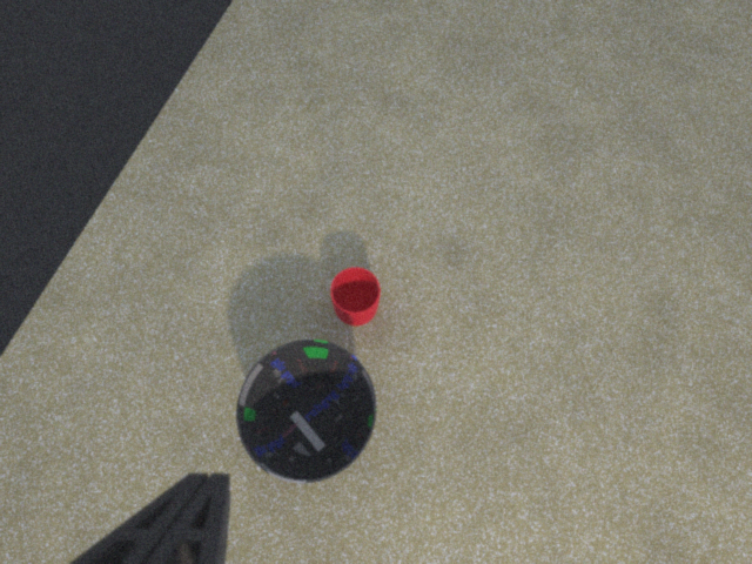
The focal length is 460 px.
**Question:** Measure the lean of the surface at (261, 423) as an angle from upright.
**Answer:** Roughly 19 deg

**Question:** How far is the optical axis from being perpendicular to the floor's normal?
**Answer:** Roughly 68 deg

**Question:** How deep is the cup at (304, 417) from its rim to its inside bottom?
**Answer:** Roughly 2.7 inches

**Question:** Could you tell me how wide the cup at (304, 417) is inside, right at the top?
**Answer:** Roughly 3.6 inches

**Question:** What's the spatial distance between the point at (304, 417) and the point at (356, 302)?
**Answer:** Roughly 4.2 inches

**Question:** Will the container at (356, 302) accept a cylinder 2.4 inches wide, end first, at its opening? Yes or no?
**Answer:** No

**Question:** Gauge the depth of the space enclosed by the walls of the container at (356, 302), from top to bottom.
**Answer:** Roughly 1.3 inches

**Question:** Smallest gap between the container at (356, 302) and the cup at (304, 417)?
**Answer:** Roughly 1.4 inches

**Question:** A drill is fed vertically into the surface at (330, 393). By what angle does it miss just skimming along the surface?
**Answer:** Roughly 89 deg

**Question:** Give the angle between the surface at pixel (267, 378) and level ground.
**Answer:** Roughly 79 deg

